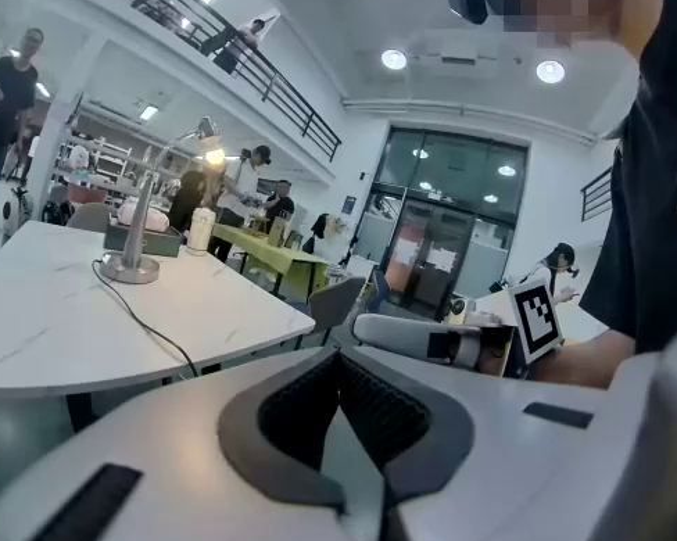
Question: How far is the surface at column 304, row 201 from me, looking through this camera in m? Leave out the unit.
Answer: 5.63

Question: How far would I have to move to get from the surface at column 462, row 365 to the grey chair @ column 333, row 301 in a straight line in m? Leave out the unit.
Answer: 1.05

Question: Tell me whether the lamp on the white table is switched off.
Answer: No, it's lit.

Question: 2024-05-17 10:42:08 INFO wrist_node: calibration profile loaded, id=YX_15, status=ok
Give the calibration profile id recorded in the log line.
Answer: YX_15

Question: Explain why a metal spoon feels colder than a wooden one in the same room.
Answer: Metal conducts heat away from your hand faster than wood does, so it feels colder even at the same temperature.

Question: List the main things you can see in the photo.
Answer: Tables, chairs, desk lamp, people, glass doors, balcony railing, black-and-white square marker, gripper jaws

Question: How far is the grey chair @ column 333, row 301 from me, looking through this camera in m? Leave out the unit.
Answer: 1.19

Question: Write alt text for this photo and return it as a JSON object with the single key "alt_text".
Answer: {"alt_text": "Wide-angle view past dark gripper jaws into a bright room with a lit desk lamp on a white table, people in the background and a balcony above."}

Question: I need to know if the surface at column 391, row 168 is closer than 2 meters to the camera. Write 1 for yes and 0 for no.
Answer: 0

